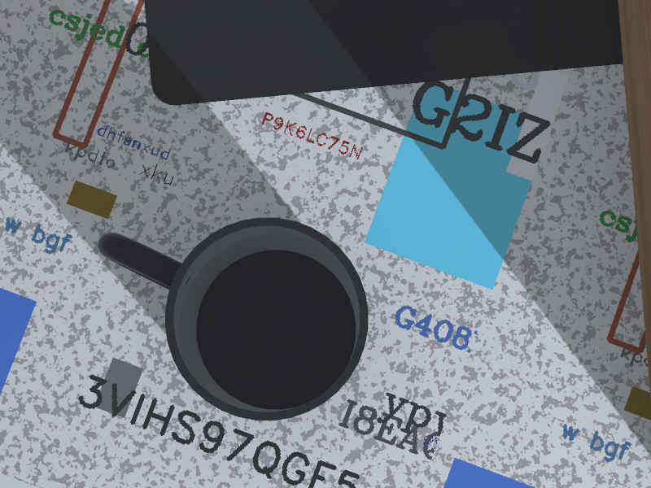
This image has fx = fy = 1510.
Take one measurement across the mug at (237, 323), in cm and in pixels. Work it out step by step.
Real span ≈ 6.8 cm
Endpoints: (227, 225), (247, 418)
Span in the image = √((247 - 227)² + (418 - 225)²) = 194 px
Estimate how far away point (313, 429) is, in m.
0.615
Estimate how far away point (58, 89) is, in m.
0.630
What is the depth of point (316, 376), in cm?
61.3
